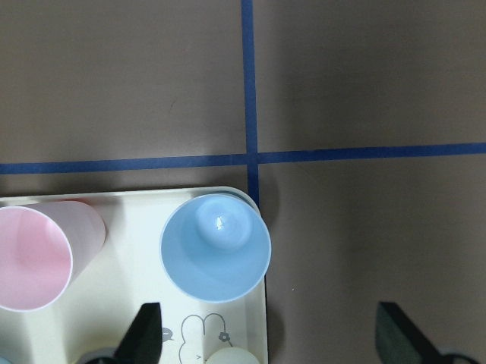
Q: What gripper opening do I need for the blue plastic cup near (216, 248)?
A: 0.077 metres
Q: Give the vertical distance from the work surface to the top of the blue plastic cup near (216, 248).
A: 0.072 metres
